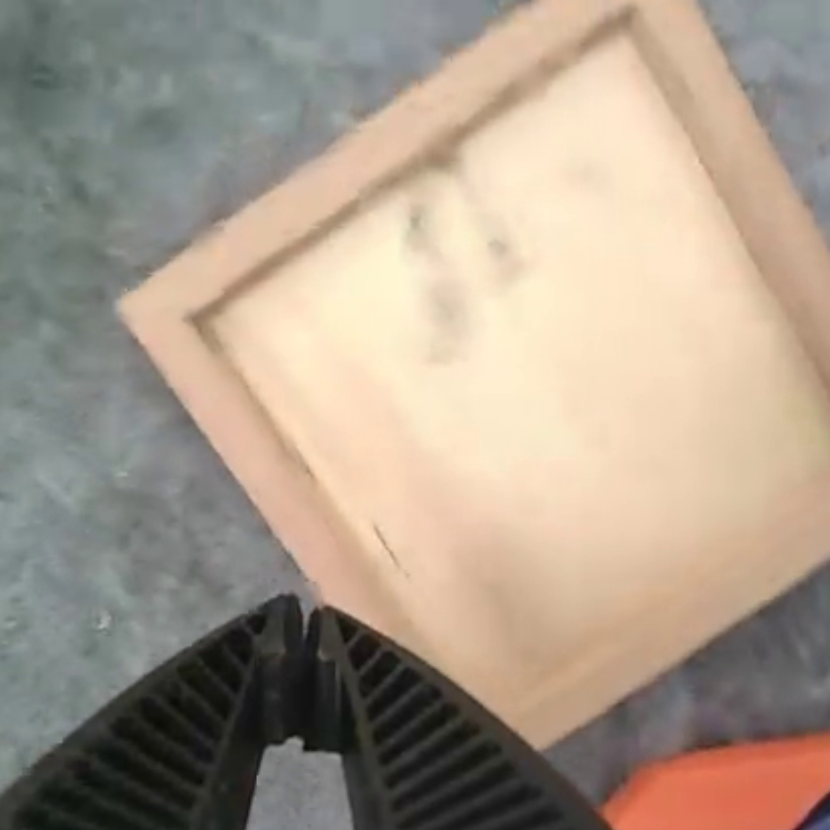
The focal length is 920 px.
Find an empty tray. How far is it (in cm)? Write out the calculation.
Position in the image: (394, 164)
Endpoints: (375, 114), (735, 621)
Span in pixels = √((735 - 375)² + (621 - 114)²) = 622 px
Real span ≈ 12.9 cm
Depth = focal length · real span / span in pixels = 920 · 12.9 / 622 = 19.1 cm
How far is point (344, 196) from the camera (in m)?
0.184
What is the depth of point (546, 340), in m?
0.192
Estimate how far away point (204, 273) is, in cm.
18.4
